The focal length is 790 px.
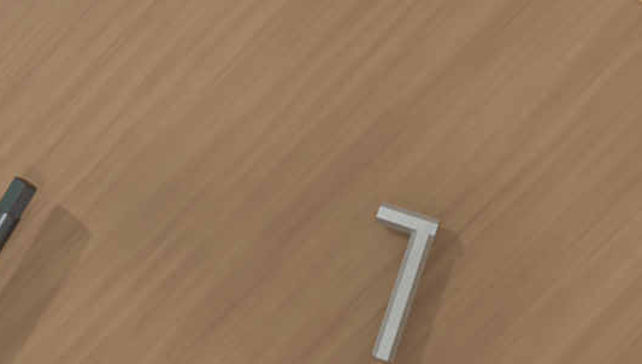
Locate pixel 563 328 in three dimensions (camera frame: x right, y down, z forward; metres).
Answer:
(0.062, 0.038, 0.207)

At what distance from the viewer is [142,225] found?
228 mm

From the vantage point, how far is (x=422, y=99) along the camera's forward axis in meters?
0.22

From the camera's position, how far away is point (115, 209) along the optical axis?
230 mm

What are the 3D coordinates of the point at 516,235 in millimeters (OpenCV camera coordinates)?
(51, 14, 211)

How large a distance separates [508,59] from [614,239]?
0.05 metres

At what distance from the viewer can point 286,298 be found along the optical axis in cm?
21.9

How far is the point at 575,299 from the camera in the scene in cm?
20.7

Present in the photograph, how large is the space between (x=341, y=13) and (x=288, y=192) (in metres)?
0.05

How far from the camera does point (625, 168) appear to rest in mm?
209

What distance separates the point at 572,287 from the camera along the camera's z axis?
0.21 metres

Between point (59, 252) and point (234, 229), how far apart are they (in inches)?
2.12

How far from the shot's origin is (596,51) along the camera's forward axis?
214mm
